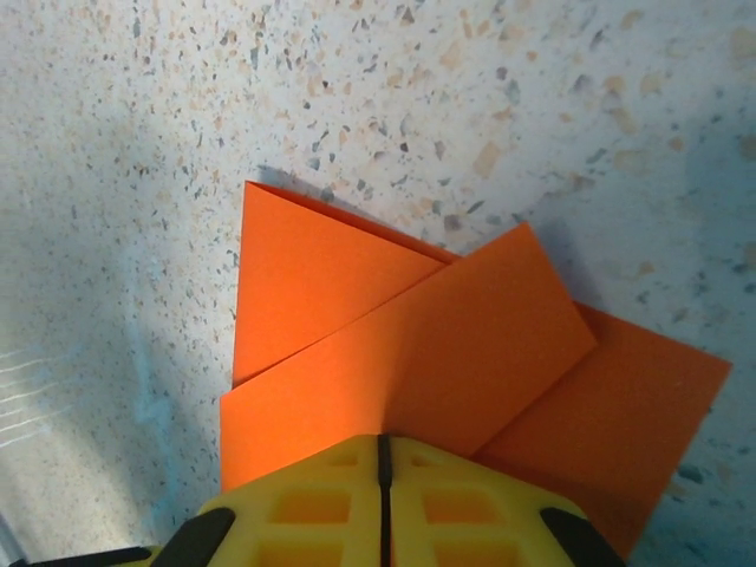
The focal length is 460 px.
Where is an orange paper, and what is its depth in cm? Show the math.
Pixel: (450, 353)
Edges: (355, 320), (425, 441)
Apparent size = sqrt((425 - 355)**2 + (441 - 320)**2) = 140 px
Physical size ~ 2.6 cm
Depth = focal length * physical size / apparent size = 460 * 2.6 / 140 = 8.5 cm
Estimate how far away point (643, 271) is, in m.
0.060
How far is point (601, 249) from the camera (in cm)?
6.3
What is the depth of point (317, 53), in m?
0.088
